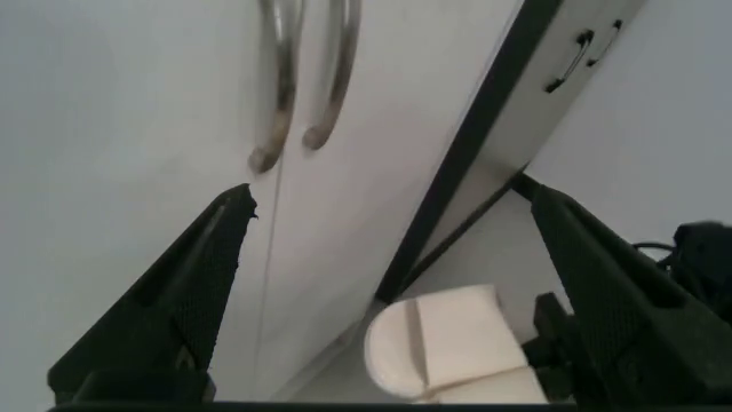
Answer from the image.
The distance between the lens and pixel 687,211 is 36.1 inches.
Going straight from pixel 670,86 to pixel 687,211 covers 12.5 inches.
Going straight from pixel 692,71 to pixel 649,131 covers 5.7 inches.
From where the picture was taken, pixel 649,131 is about 35.1 inches away.
